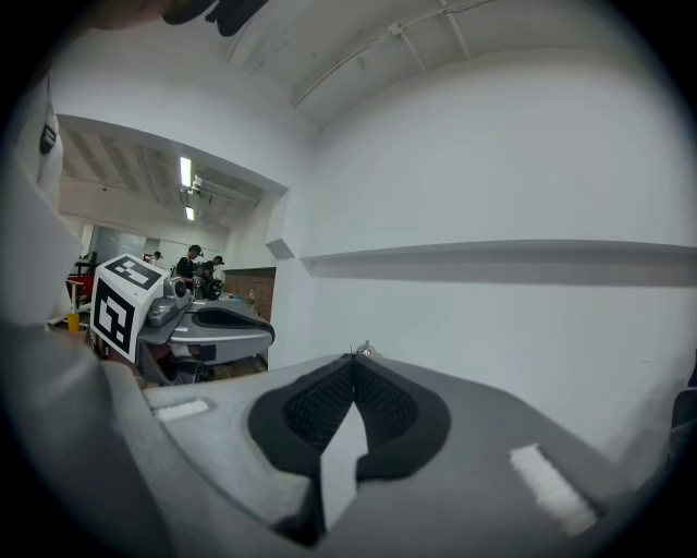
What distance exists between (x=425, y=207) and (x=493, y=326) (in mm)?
587

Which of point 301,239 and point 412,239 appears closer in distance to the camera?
point 412,239

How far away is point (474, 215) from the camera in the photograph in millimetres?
525

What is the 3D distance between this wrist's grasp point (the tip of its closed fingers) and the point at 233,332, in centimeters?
11.4

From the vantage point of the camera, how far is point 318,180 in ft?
4.182

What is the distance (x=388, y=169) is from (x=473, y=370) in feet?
3.577

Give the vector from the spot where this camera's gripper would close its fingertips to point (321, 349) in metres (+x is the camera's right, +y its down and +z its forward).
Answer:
(-0.236, 0.509, 1.097)

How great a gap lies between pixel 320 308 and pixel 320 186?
98.6cm

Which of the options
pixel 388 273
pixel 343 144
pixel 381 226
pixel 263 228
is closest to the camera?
pixel 381 226

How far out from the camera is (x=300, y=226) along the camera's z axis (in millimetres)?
1306

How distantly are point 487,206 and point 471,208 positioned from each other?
64 millimetres

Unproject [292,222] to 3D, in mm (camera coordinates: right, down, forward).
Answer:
(-494, -439, 1258)

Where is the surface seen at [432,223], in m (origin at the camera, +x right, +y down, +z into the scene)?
(0.333, -0.221, 0.634)

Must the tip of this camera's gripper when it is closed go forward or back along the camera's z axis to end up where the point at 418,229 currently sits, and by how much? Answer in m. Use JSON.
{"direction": "forward", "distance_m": 0.565}

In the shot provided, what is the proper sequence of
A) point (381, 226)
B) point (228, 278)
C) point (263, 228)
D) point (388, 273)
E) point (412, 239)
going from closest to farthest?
point (412, 239)
point (381, 226)
point (388, 273)
point (263, 228)
point (228, 278)

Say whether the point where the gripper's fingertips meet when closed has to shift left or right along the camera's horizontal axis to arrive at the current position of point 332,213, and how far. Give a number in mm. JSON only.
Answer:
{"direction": "left", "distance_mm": 133}

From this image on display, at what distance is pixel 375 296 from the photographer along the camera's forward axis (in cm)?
94.8

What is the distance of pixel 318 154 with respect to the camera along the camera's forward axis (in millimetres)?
1368

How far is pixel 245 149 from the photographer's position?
97.9 cm

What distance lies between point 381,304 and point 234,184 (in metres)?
3.736

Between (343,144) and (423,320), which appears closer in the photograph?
(423,320)

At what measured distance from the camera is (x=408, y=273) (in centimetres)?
83.0

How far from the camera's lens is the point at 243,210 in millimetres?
3639

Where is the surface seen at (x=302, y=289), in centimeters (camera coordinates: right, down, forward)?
(-42.1, 10.4, 132.3)

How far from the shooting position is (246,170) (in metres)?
1.040

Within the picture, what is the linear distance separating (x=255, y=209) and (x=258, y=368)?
280.5cm

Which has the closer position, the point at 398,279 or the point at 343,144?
the point at 398,279
